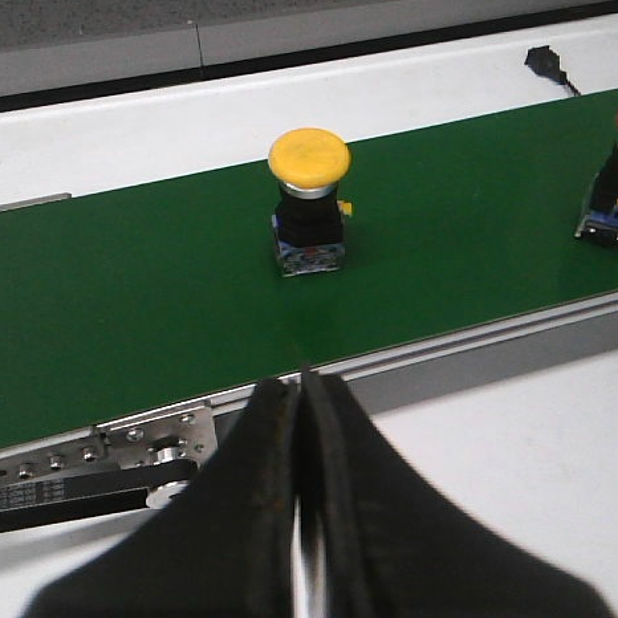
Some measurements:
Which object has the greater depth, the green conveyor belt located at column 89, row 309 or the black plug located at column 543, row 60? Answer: The black plug.
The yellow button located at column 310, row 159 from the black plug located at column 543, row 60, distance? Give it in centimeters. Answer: 36.4 centimeters.
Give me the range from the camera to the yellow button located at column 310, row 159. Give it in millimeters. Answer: 300 millimeters.
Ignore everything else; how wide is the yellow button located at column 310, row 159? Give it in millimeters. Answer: 38 millimeters.
